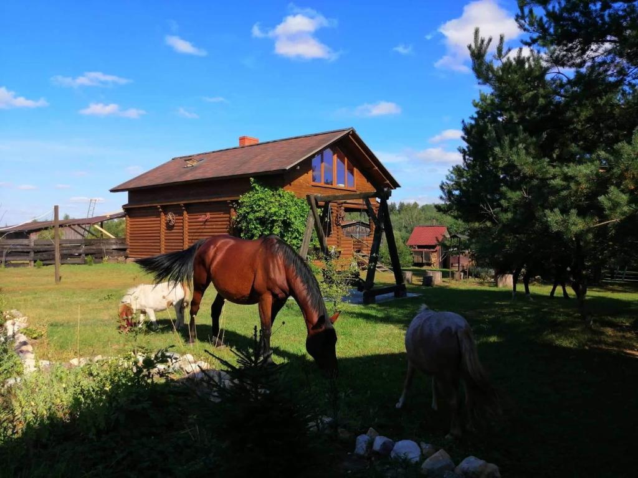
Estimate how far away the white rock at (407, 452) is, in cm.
350.2
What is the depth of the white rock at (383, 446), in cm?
357.6
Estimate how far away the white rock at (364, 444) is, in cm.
361.3
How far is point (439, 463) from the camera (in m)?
3.270
